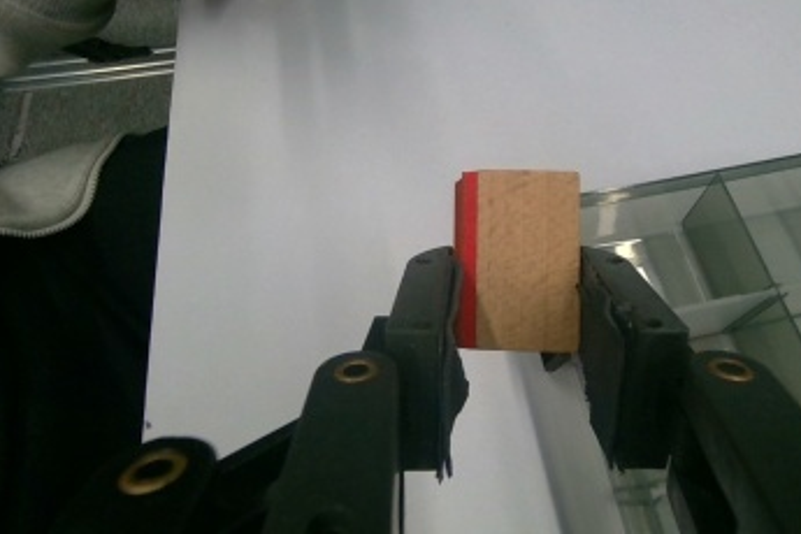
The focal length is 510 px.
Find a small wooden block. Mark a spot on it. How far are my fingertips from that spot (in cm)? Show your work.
Where the fingertips would meet: pixel (512, 284), depth: about 11.2 cm
Small wooden block: pixel (521, 258), depth: about 8.3 cm
Forward = object depth - fingertip depth = 8.3 - 11.2 = -2.9 cm
Right of the fingertips: about -0.1 cm
Down from the fingertips: about -0.6 cm
Straight-line distance = sqrt(forward^2 + right^2 + down^2) = sqrt((-2.9)^2 + (-0.1)^2 + (-0.6)^2) = 3.0 cm
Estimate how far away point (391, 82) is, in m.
0.260
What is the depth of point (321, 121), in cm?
24.9
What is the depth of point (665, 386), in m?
0.072
